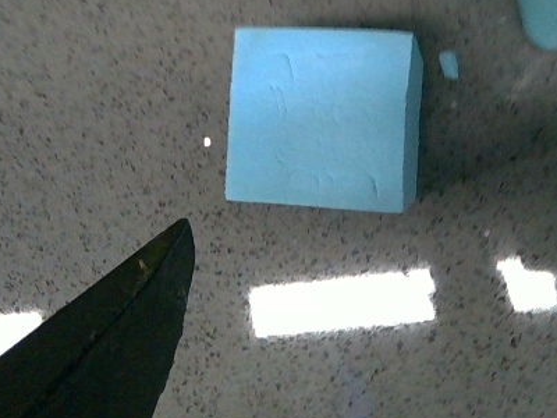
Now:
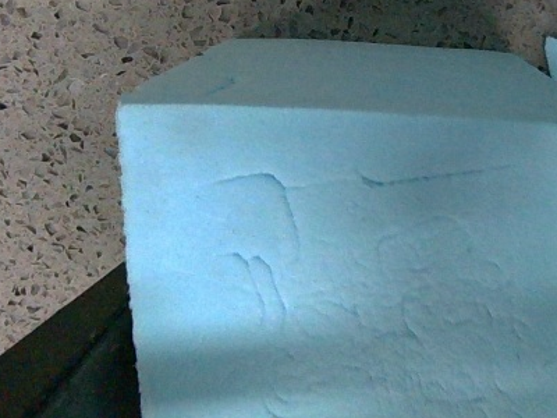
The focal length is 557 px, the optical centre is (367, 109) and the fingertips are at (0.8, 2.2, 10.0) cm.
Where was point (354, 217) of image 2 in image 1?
[314, 70]
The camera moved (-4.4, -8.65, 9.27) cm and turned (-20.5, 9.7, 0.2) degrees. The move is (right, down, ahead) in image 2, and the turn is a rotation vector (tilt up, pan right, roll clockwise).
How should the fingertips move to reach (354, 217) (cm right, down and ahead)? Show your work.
In image 1: (314, 70)
Lens distortion: small
Without the rotation = (314, 70) rotated by (20.5, -9.7, -0.2) degrees = (205, -150)
Parallax in y = -150 − 217 = -367 px
Pixels from centre = -150 − 109 = -259 px
Depth = (focal length × move down − pixels from centre × move ahead) / parallax = (557 × (-8.65) − (-259) × 9.27) / (-367) = (-4818.05 − (-2400.93)) / (-367) = -2417.12 / (-367) = 6.6 cm
Right of the camera = (x − centre x) × depth / focal length = (354 − 367) × 6.6 / 557 = -0.2 cm
Down from the camera = (y − centre y) × depth / focal length = (217 − 109) × 6.6 / 557 = 1.3 cm
Offset = (right, down, depth) − fingertips = (-0.2, 1.3, 6.6) − (0.8, 2.2, 10.0) = (-1.0, -0.9, -3.4) cm
Between the fingers? no
